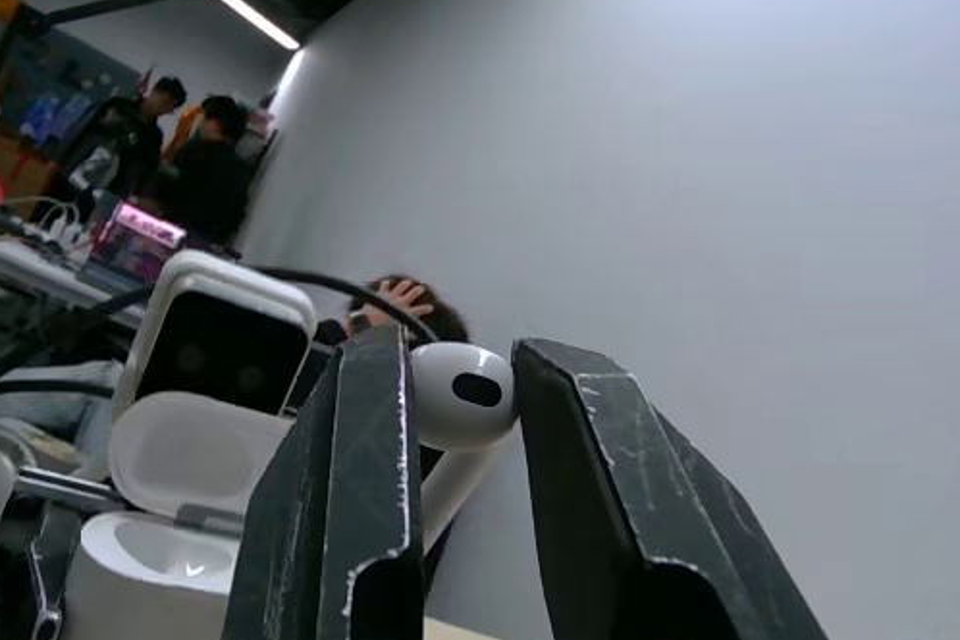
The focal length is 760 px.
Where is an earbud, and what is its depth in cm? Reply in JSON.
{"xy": [465, 382], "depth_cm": 10.0}
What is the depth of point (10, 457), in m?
0.26
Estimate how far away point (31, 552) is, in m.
0.14
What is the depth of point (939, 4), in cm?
97.8
